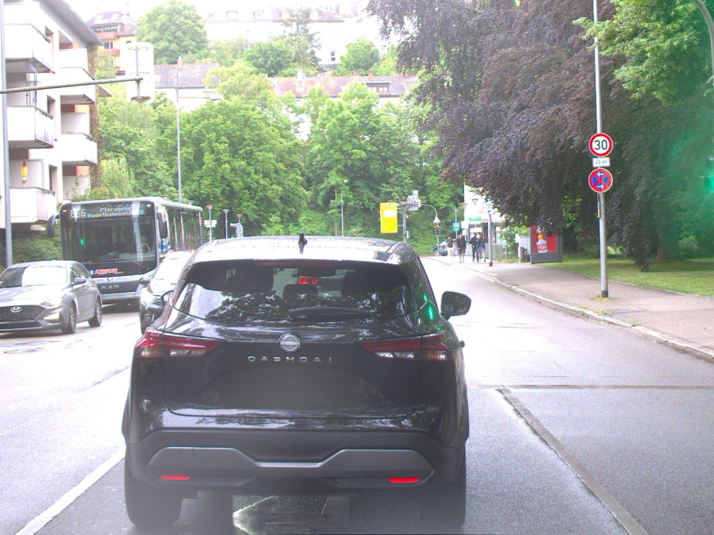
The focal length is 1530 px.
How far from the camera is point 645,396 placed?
52.7 ft

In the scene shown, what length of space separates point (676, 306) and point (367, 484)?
26.5 metres

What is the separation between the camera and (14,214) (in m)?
50.5

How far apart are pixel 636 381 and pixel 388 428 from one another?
35.8ft

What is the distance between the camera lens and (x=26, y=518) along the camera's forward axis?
8.79 meters

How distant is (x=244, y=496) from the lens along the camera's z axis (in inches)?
293

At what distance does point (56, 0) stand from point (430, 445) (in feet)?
184

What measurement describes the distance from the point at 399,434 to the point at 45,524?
2.27 m

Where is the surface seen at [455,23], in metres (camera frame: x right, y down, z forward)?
(3.94, -9.73, 61.22)

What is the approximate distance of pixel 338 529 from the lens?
25.8ft

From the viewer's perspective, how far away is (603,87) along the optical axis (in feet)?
137

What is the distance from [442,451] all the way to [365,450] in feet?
1.22

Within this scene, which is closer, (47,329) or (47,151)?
(47,329)

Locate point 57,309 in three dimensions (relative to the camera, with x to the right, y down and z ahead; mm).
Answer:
(-5716, 796, 29238)

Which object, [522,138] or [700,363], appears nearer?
[700,363]

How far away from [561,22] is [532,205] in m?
10.3

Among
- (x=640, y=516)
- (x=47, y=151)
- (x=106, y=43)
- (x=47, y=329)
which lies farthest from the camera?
(x=106, y=43)

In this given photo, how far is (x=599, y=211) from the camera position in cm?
6490

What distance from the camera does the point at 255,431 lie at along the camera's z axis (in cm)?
746

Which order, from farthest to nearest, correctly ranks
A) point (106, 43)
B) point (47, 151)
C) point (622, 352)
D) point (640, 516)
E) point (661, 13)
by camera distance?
1. point (106, 43)
2. point (47, 151)
3. point (661, 13)
4. point (622, 352)
5. point (640, 516)

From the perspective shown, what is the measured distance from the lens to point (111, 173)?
243 feet

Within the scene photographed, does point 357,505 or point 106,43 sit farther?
point 106,43

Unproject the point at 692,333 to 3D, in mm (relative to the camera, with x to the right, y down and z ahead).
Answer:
(5585, 1099, 25399)
